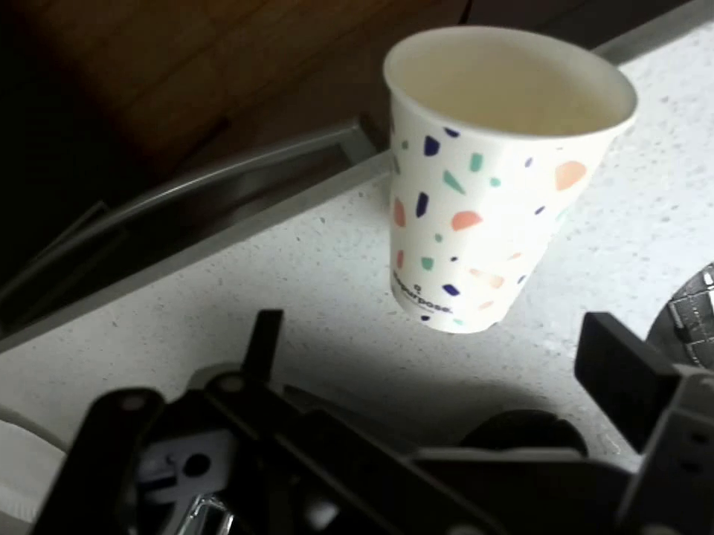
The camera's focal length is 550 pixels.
**Where along the depth axis is the desk at column 166, row 334, counting from the camera?**
39.0 centimeters

**which is deeper point column 394, row 291 or point column 72, row 346**
point column 72, row 346

**Can you tell how far point column 564, row 394 is from the camera?**
34.0 centimeters

**Point column 85, row 51 or point column 57, row 419, farther from camera?**
point column 85, row 51

**What's the depth to point column 416, row 474?**
8.1 centimeters

**please estimate depth for point column 335, row 365**
37.1 centimeters

